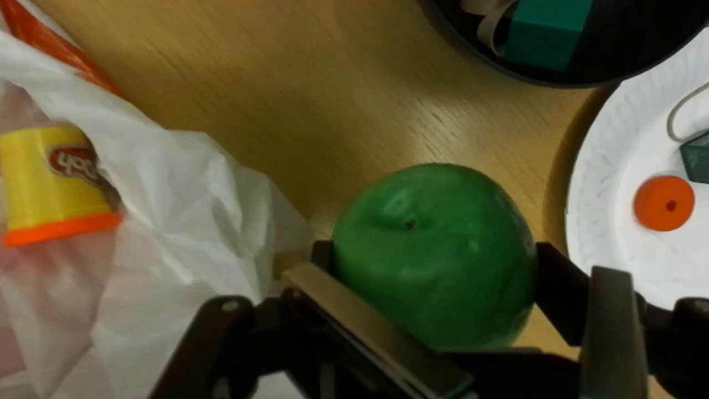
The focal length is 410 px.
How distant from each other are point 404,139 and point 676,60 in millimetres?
168

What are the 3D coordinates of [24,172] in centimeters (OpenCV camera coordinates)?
(-16.1, -1.4, 19.8)

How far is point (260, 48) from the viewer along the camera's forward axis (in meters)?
0.24

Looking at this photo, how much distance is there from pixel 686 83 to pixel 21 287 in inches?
15.90

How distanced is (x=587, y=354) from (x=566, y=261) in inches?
2.49

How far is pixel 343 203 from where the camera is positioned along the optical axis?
0.840 feet

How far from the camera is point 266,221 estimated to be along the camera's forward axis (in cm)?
18.8

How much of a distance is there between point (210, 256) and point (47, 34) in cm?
15.9

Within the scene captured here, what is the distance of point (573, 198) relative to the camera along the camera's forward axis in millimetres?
253

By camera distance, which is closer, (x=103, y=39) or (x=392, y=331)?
(x=392, y=331)

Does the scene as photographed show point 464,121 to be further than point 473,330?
Yes

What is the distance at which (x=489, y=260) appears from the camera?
5.00 inches

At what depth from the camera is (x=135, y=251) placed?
0.23 metres

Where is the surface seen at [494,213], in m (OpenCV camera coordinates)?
(0.047, 0.004, 0.137)

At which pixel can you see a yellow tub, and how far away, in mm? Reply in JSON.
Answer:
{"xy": [53, 177], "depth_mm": 200}

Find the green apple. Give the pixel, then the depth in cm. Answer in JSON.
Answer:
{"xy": [438, 260], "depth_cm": 12.5}

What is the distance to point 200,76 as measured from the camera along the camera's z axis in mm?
236

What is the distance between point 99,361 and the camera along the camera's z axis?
0.22 metres

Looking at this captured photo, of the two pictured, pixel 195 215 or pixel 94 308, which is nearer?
pixel 195 215
